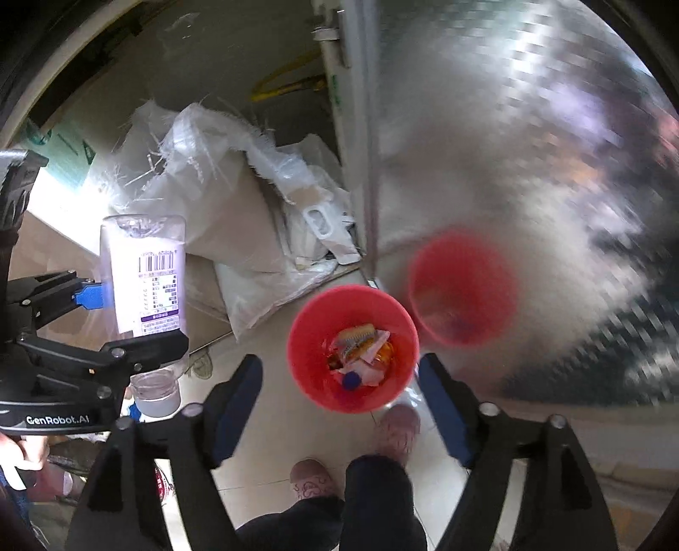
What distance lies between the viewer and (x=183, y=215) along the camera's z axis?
278mm

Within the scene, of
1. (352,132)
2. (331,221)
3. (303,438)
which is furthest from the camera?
(303,438)

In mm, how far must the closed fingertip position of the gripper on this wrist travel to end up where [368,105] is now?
211

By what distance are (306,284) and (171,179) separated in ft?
1.210

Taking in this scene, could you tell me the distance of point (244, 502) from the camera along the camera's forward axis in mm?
522

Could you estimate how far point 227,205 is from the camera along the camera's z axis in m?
0.343

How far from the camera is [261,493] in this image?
531 millimetres

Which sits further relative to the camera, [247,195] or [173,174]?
[247,195]

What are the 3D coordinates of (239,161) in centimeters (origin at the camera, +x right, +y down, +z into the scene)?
(-14.8, -18.9, 32.4)

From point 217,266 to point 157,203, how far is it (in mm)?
327

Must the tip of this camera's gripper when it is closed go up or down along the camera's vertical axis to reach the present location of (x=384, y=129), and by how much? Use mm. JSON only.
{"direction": "up", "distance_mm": 176}

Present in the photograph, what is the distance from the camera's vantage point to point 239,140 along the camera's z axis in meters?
0.263

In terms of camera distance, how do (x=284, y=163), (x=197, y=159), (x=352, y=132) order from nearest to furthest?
(x=197, y=159) < (x=352, y=132) < (x=284, y=163)

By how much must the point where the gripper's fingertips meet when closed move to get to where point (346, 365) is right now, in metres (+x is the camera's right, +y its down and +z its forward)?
(0.013, 0.137, 0.454)

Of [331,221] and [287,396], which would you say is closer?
[331,221]

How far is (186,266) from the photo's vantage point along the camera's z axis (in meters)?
0.418

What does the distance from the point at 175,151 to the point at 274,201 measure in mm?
315

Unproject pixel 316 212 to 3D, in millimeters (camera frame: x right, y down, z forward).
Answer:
(-43, -140, 445)

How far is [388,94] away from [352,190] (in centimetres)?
20.3

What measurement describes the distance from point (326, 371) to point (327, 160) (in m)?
0.432

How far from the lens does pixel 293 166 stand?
33.4 centimetres

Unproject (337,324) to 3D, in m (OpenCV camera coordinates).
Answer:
(-0.007, 0.073, 0.560)

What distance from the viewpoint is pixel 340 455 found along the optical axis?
553mm

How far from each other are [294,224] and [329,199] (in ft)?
0.324

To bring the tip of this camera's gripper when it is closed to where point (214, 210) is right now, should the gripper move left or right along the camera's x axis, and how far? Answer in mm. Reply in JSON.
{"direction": "left", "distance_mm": 180}

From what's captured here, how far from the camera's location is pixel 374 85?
15.5cm
